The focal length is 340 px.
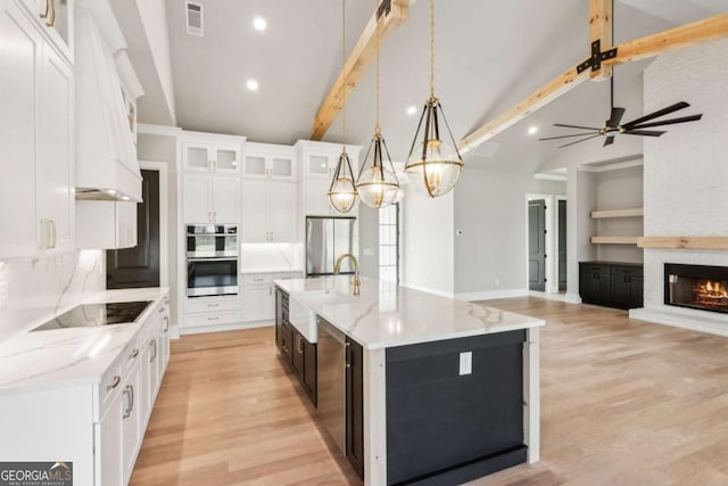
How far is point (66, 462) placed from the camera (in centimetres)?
144

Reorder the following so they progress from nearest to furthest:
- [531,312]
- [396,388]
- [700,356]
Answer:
[396,388], [700,356], [531,312]

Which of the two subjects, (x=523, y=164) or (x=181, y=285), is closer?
(x=181, y=285)

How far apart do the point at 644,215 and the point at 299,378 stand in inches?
254

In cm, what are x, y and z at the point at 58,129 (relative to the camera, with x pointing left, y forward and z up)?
(163, 184, 61)

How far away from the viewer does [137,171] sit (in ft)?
9.37

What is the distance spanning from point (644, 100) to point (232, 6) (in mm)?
6658

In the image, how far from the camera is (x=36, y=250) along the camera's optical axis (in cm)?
157

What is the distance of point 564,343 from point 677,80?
4625mm

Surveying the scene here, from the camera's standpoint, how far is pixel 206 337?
5125 mm

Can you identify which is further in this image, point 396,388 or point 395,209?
point 395,209

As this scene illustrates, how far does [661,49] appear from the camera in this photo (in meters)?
3.85

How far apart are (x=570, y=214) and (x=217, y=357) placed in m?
7.51

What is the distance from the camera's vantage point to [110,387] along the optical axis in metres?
1.63

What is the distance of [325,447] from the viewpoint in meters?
2.42

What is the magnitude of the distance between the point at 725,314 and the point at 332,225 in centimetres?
610

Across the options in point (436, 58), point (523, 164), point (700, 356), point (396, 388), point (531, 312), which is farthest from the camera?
point (523, 164)

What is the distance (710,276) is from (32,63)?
307 inches

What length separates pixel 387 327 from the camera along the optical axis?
6.64 ft

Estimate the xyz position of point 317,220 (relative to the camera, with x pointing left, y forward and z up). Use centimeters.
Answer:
(78, 578, 38)

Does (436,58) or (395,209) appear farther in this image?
(395,209)

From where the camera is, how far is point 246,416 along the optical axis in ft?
9.40

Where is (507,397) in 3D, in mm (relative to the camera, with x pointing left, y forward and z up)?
(-903, 2154, -971)
